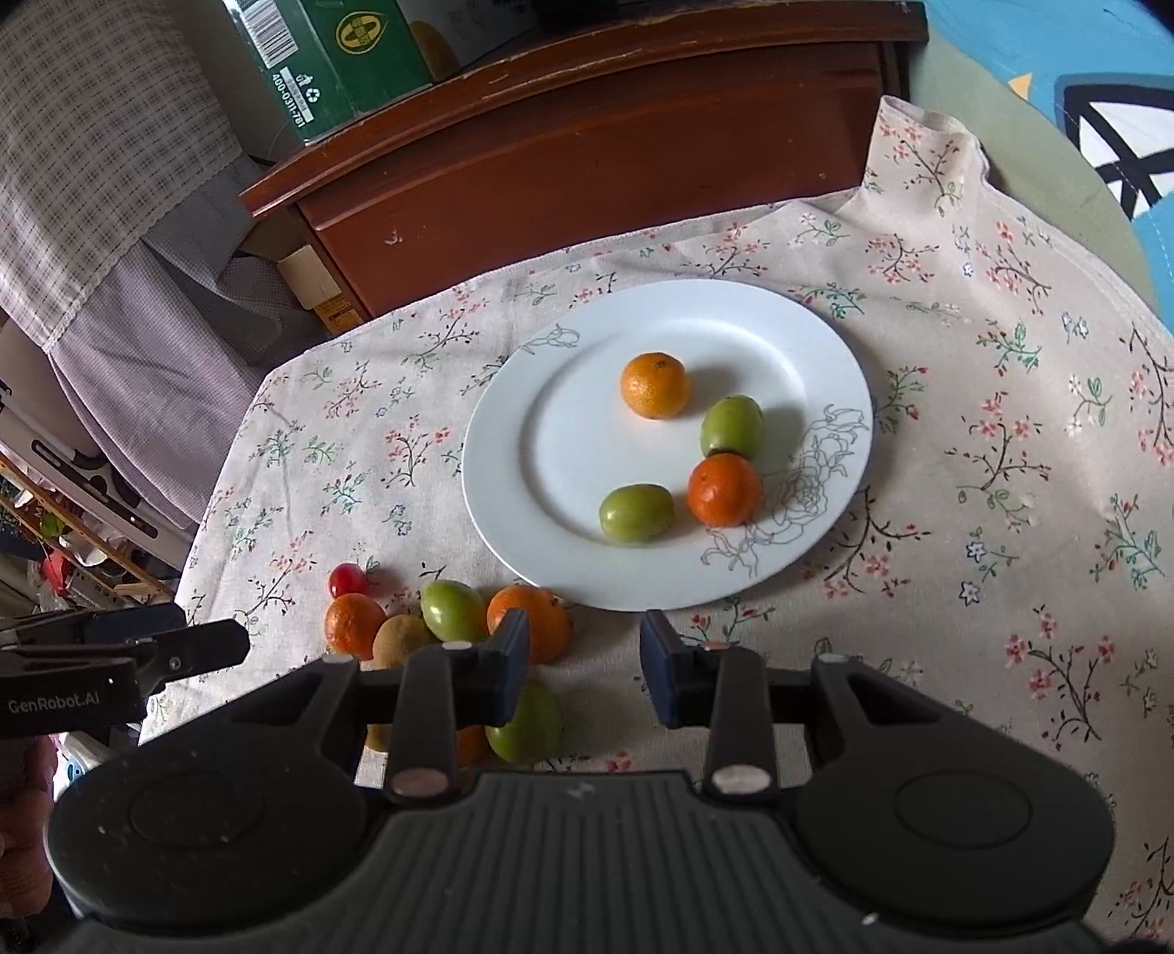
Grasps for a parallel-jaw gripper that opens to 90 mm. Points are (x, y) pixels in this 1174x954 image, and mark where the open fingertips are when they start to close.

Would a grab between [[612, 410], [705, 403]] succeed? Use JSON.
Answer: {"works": true}

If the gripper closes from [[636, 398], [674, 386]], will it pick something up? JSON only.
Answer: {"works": false, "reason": "too_narrow"}

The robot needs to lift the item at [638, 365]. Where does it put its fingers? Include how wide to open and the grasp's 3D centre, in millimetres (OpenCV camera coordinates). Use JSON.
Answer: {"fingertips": [[609, 401], [710, 401]], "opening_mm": 52, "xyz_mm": [38, -46, 266]}

